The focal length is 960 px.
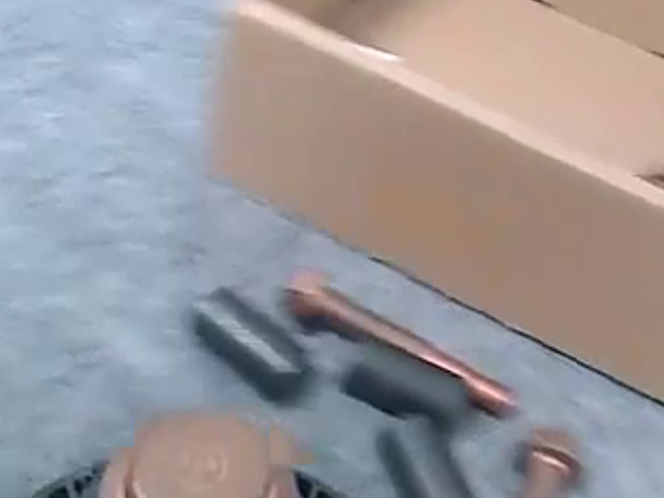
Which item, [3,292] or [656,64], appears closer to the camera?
[3,292]

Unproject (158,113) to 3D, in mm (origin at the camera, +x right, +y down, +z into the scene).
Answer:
(-62, -48, 343)

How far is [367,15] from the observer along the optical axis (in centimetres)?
40.5

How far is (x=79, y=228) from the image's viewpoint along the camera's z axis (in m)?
0.300

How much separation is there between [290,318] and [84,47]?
0.465 ft

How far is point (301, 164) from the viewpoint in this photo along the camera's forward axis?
0.992ft

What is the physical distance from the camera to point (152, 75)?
35.6cm

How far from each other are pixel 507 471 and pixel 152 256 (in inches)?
4.92

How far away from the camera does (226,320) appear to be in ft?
0.884

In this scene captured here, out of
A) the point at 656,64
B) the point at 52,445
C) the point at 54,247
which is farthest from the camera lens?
the point at 656,64

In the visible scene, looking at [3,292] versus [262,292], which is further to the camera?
[262,292]

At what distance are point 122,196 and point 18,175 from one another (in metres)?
0.035

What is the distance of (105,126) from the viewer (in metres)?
0.332

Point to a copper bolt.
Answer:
(196, 490)

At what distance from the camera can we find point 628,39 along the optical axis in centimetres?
42.9

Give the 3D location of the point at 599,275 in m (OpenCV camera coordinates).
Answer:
(0.075, 0.008, 0.277)

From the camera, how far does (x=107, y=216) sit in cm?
30.6

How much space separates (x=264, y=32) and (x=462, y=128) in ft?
0.211
